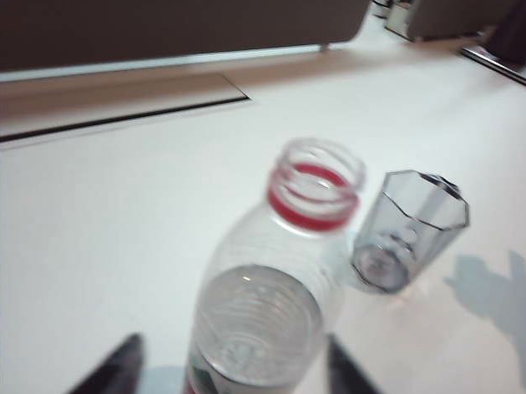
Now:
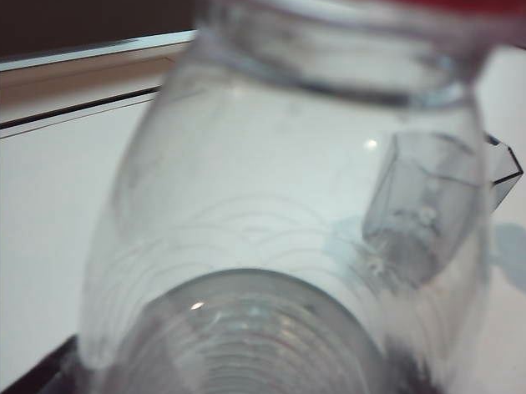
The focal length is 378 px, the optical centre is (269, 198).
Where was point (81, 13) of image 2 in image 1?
[156, 34]
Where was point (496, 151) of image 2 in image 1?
[456, 204]
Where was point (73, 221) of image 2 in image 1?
[143, 207]
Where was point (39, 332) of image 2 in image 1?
[121, 281]
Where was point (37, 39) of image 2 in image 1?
[119, 52]
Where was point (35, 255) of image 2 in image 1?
[117, 228]
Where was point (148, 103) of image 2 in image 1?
[200, 116]
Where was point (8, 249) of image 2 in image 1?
[99, 221]
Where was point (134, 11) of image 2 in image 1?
[197, 34]
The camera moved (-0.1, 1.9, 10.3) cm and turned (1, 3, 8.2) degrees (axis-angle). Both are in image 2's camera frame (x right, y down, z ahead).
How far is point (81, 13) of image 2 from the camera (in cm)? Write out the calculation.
Match in image 1: (156, 34)
Lens distortion: small
Without the rotation = (156, 34) rotated by (-1, -3, -8.2) degrees = (113, 58)
Parallax in y = 58 - 13 = 45 px
Pixels from centre = 58 - 198 = -140 px
Depth = (focal length × move down - pixels from centre × move ahead) / parallax = (378 × 1.9 - (-140) × 10.3) / 45 = (718.2 - (-1442)) / 45 = 2160.2 / 45 = 48.0 cm
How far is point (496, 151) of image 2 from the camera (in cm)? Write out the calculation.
Match in image 1: (456, 204)
Lens distortion: small
Without the rotation = (456, 204) rotated by (-1, -3, -8.2) degrees = (431, 186)
Parallax in x = 431 - 496 = -65 px
Pixels from centre = 431 - 269 = 162 px
Depth = (focal length × move right - pixels from centre × move ahead) / parallax = (378 × (-0.1) - 162 × 10.3) / (-65) = (-37.8 - 1668.6) / (-65) = -1706.4 / (-65) = 26.3 cm
